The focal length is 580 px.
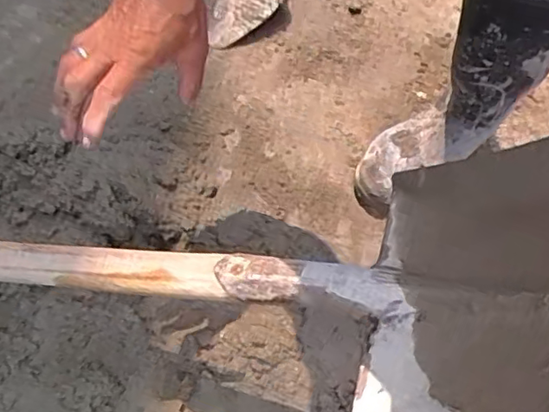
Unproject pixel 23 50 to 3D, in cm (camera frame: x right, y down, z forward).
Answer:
(-37.2, -22.5, 91.1)

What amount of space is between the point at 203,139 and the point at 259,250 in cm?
20.6

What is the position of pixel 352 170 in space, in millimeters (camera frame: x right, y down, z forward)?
(111, -46, 815)

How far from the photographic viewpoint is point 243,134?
0.83m

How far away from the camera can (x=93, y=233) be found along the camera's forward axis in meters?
0.75

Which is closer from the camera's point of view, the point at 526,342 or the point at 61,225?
the point at 526,342

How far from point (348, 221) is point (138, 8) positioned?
40.6 cm

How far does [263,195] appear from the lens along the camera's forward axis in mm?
793

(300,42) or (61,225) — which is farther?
(300,42)

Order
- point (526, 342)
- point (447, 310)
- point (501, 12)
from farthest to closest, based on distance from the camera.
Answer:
point (501, 12) > point (447, 310) > point (526, 342)

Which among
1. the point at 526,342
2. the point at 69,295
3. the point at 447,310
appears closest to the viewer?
the point at 526,342

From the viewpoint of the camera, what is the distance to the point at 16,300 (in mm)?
755

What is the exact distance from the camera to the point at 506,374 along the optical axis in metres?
0.38

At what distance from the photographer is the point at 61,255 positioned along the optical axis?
57.3 centimetres

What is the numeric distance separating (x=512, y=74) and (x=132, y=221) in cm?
47.7

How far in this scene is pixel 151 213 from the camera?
2.345 ft

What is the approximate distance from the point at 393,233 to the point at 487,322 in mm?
110

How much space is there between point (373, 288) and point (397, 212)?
85 mm

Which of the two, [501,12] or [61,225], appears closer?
[501,12]

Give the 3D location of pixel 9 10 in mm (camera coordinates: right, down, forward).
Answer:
(-399, -289, 934)

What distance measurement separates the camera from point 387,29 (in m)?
0.92

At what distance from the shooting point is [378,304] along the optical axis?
0.43 meters

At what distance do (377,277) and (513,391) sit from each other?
126 mm
